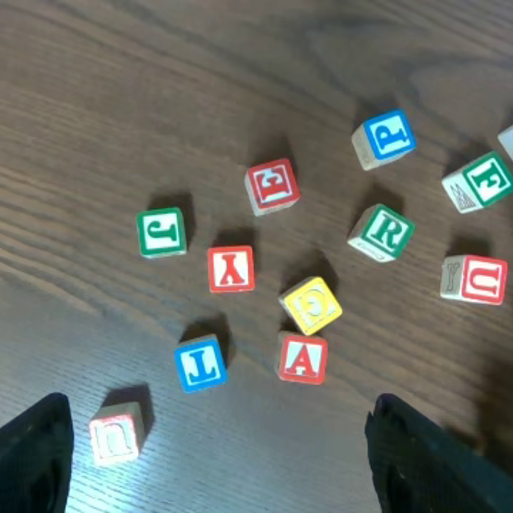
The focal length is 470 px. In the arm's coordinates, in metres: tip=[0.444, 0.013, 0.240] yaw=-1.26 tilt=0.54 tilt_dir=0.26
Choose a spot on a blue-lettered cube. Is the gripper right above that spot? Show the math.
Blue-lettered cube: pixel (200, 356)
Going straight down, the gripper lands at: (205, 329)
Gap right in the picture ≈ -0.003 m
Gap up in the picture ≈ -0.016 m
Picture right, in the arm's axes = (cos(yaw), sin(yaw)) = (cos(-1.26), sin(-1.26)) = (0.306, -0.952)
Picture up, in the arm's axes = (-sin(yaw), cos(yaw)) = (0.952, 0.306)
Move = gap right * picture right + gap up * picture up = -0.003 * (0.306, -0.952) + (-0.016) * (0.952, 0.306) = (-0.016, -0.002) m
Target = tip + move = (0.444, 0.013) + (-0.016, -0.002) = (0.428, 0.011) m
Length of the move = sqrt((-0.016)^2 + (-0.002)^2) = 0.016 m
Lined up (within 0.02 m)? 0.016 < 0.02, so yes
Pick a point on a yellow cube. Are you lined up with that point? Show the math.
Yellow cube: pixel (309, 304)
Going straight down, the gripper lands at: (205, 329)
Gap right in the picture ≈ 0.070 m
Gap up in the picture ≈ 0.019 m
Picture right, in the arm's axes = (cos(yaw), sin(yaw)) = (cos(-1.26), sin(-1.26)) = (0.306, -0.952)
Picture up, in the arm's axes = (-sin(yaw), cos(yaw)) = (0.952, 0.306)
Move = gap right * picture right + gap up * picture up = 0.070 * (0.306, -0.952) + 0.019 * (0.952, 0.306) = (0.040, -0.061) m
Target = tip + move = (0.444, 0.013) + (0.040, -0.061) = (0.484, -0.048) m
Length of the move = sqrt(0.040^2 + (-0.061)^2) = 0.073 m
Lined up (within 0.02 m)? 0.073 >= 0.02, so no
